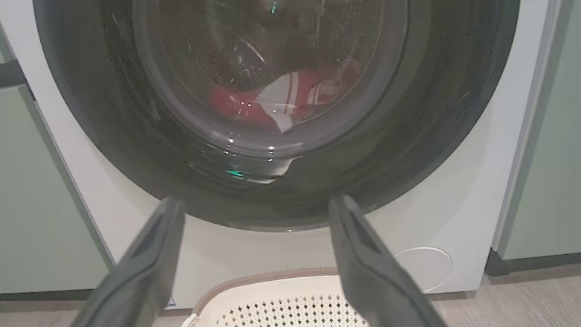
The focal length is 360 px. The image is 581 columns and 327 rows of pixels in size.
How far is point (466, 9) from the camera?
38.6cm

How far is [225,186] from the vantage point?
1.616 feet

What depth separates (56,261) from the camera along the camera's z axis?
62.0 cm

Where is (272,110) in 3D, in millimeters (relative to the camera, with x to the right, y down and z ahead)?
(-28, -79, 554)

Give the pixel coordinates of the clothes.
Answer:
(284, 102)

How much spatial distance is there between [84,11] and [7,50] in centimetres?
14.6

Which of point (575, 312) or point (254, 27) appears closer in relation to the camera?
point (254, 27)

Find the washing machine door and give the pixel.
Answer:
(273, 54)

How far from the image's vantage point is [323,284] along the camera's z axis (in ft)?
1.845

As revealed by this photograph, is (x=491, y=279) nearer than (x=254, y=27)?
No

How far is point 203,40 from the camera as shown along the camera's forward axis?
0.483 m

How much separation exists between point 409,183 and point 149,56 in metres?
0.361

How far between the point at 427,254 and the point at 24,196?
654mm

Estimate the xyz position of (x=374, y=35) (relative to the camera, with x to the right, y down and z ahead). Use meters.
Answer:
(0.101, -0.155, 0.458)

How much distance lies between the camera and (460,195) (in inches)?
21.17

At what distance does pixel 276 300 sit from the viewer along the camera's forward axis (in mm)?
572

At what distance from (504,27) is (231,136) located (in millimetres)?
344

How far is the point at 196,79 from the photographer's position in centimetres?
52.0
